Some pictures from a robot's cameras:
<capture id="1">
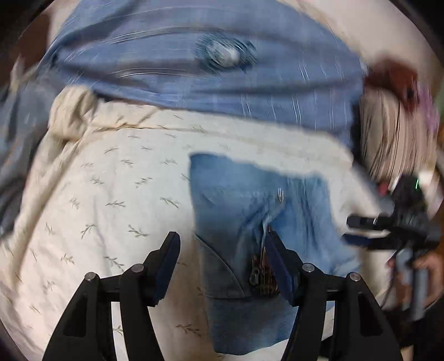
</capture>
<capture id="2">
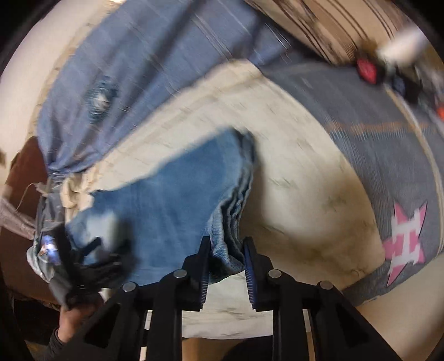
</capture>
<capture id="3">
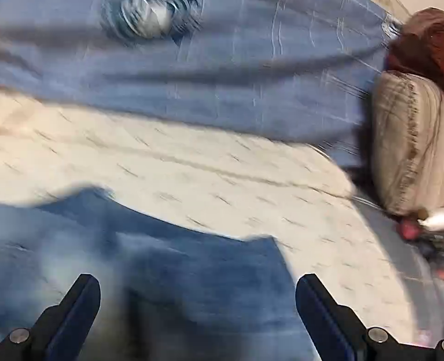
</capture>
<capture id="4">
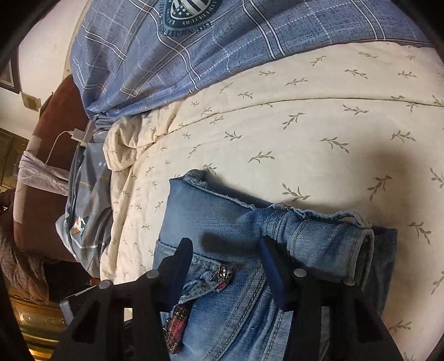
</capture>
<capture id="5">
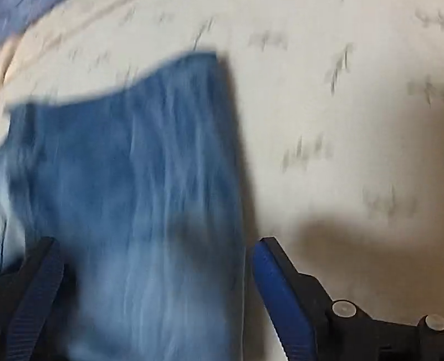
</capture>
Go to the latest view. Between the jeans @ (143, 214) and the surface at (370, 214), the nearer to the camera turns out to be the surface at (370, 214).
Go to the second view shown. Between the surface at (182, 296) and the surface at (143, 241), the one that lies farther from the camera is the surface at (143, 241).
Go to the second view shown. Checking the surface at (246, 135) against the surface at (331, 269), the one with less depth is the surface at (331, 269).
